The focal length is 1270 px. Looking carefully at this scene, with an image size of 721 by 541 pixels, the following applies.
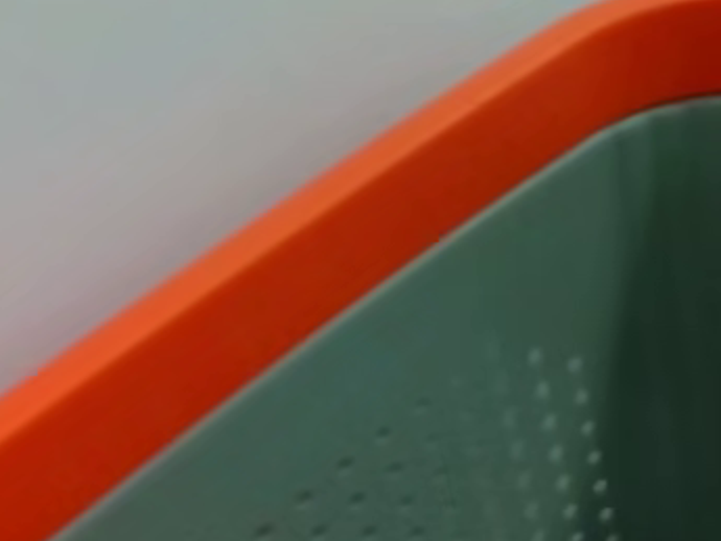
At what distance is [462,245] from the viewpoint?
0.25m

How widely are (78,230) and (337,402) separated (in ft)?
0.19

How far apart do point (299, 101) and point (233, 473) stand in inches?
3.01

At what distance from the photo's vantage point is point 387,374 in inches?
9.83

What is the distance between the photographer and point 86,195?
0.767 ft

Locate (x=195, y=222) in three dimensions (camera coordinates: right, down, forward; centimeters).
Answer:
(-3.2, -1.0, 25.2)

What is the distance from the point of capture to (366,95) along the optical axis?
0.27 m

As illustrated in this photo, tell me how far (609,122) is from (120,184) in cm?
10.0

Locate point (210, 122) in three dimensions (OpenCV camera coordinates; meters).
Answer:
(-0.029, -0.029, 0.246)

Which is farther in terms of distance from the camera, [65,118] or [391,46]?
[391,46]

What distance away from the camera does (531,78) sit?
24.7 cm

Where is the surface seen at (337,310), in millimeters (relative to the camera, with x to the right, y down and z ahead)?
(-4, 7, 235)

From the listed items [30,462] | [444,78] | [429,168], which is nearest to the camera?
[30,462]

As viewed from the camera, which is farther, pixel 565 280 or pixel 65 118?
pixel 565 280

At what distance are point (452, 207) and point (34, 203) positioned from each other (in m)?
0.08

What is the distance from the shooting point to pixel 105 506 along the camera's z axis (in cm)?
21.6

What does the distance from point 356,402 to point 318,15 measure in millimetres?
77

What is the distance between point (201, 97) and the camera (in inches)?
9.54

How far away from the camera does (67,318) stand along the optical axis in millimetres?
240

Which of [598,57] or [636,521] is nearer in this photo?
[598,57]

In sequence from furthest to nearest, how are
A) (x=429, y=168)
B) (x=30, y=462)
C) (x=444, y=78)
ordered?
(x=444, y=78) > (x=429, y=168) > (x=30, y=462)

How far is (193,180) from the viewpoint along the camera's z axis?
0.25m

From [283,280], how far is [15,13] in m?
0.06
